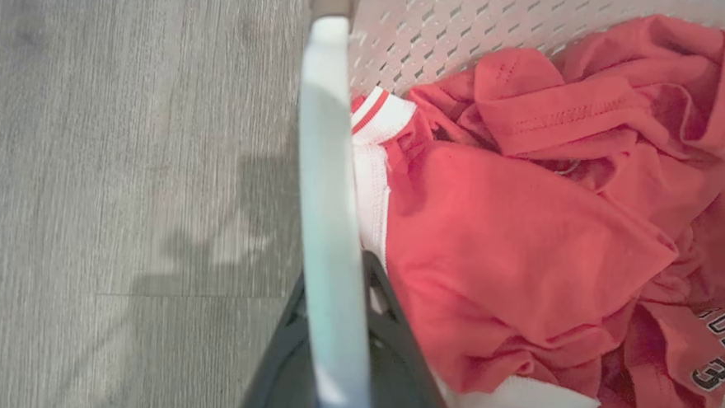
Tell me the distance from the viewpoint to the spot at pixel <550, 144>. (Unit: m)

From the viewpoint of this photo, the spot at pixel <550, 144> is 0.182 metres away.

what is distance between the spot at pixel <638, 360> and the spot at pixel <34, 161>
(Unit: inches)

The vector from the spot at pixel <638, 360> to the spot at pixel <34, 161> has a length of 14.3 inches.

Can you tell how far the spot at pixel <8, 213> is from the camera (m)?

From the viewpoint of this photo, the spot at pixel <8, 213> is 0.241 metres away.

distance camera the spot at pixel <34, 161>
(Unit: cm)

The spot at pixel <34, 161> appears at a camera distance of 24.6 centimetres.

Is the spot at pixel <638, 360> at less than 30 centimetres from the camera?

Yes

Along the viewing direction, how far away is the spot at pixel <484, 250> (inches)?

Along the camera's viewing axis, the spot at pixel <484, 250> is 7.0 inches out.

